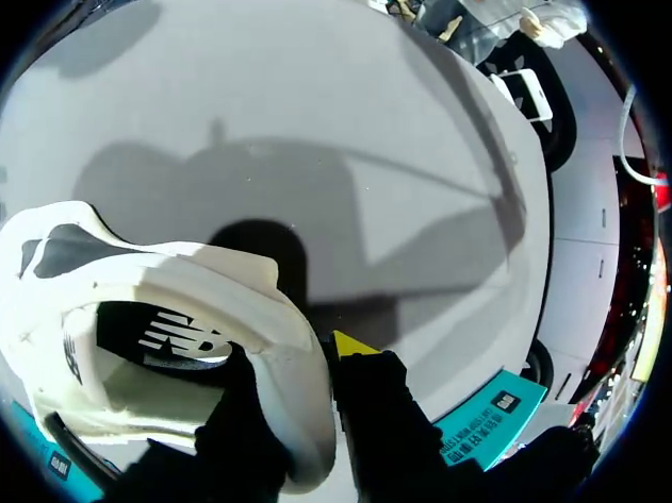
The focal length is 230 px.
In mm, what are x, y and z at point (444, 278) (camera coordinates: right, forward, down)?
(118, 223, 29)

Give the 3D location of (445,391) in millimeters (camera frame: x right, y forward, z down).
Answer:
(168, 262, 211)

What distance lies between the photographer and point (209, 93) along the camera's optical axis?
0.387 feet

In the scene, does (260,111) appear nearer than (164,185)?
No

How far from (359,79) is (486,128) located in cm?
23.3

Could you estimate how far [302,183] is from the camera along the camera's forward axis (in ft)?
0.51

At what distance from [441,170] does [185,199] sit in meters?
0.23

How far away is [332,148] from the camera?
161 millimetres

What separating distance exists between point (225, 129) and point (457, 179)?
237 mm

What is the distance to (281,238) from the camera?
153 millimetres

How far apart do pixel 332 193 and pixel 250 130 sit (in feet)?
0.25

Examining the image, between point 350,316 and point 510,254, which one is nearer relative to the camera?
point 350,316

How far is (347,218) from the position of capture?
0.17m

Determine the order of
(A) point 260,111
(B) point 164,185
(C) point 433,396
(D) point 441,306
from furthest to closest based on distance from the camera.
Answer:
1. (C) point 433,396
2. (D) point 441,306
3. (A) point 260,111
4. (B) point 164,185

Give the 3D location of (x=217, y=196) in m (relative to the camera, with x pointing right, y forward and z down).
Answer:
(-0.078, 0.132, -0.037)

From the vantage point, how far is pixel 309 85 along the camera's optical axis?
148 millimetres

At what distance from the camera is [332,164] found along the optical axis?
6.41 inches

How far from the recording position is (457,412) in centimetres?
27.6

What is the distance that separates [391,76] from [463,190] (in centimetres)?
15.3

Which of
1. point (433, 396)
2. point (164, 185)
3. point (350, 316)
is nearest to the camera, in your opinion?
point (164, 185)

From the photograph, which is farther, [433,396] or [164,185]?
[433,396]

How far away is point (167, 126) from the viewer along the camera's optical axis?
0.11 meters
